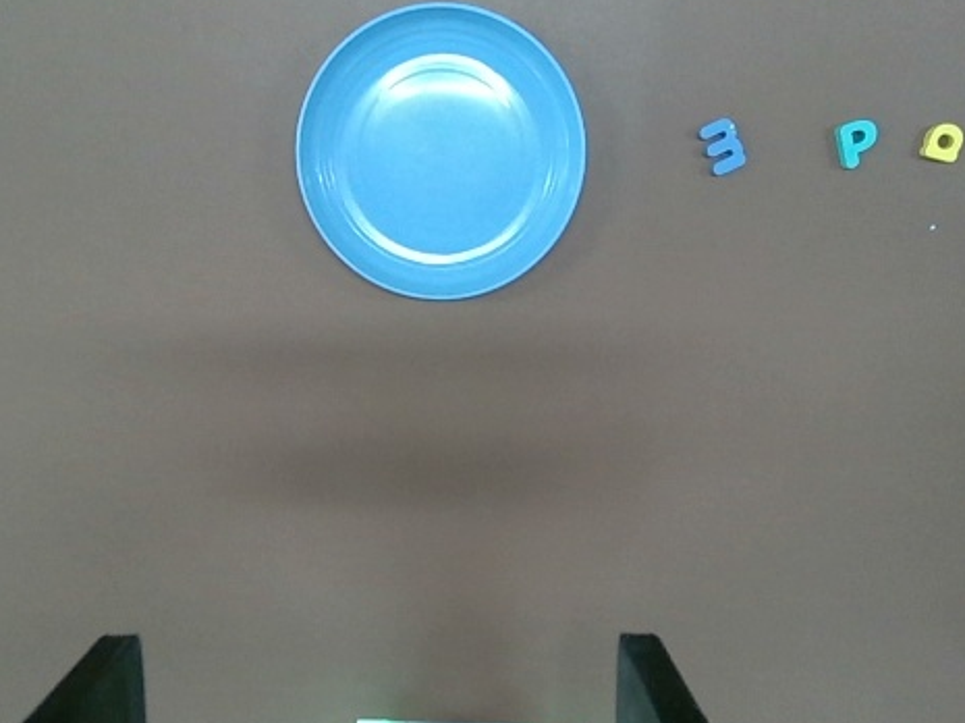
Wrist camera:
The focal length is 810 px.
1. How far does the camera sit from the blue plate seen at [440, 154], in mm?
565 mm
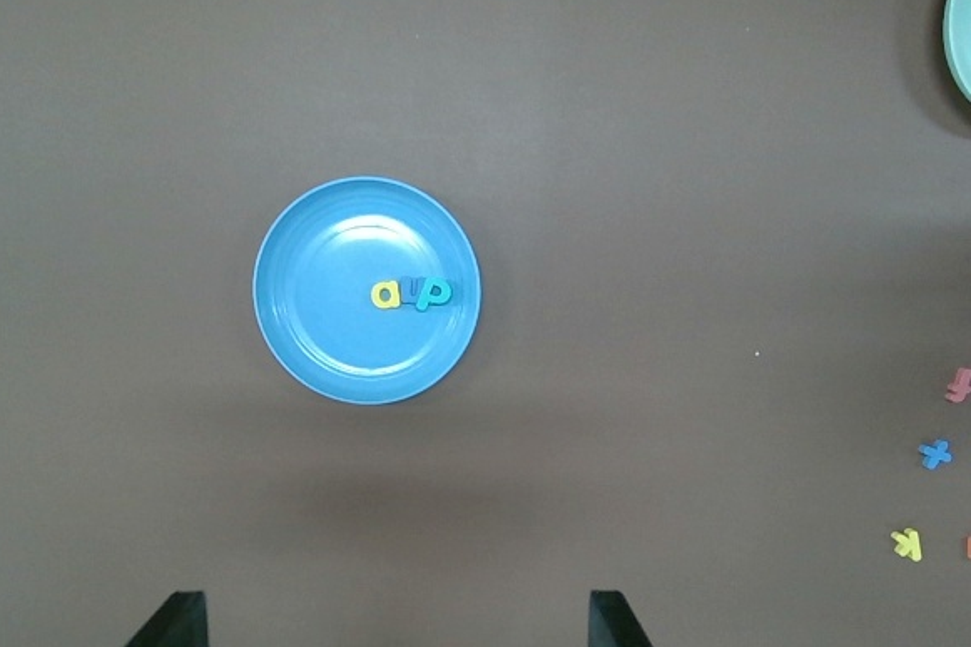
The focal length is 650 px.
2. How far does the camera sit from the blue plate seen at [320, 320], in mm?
582 mm
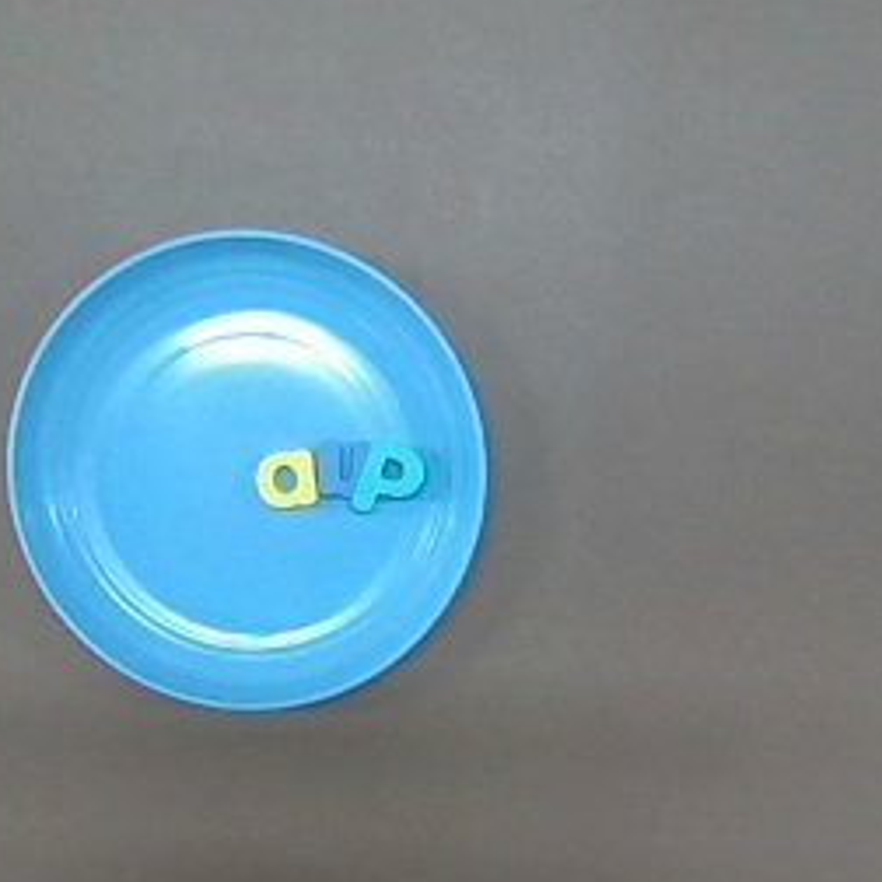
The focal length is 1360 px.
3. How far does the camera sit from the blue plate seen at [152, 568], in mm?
582 mm
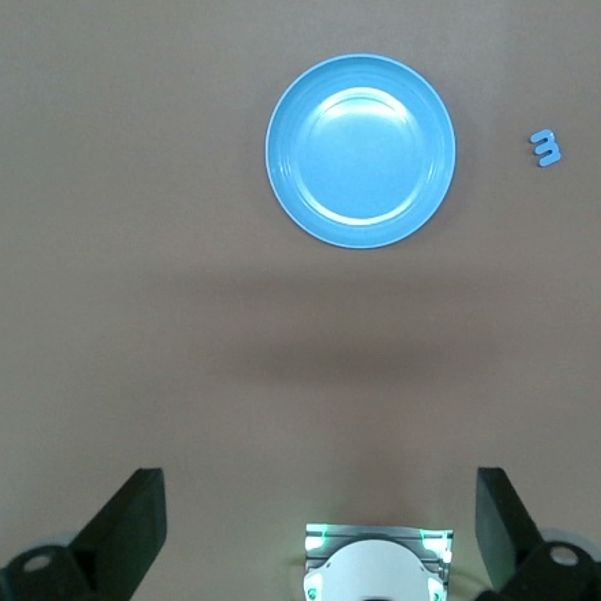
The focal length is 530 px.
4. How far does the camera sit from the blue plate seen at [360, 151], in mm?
565 mm
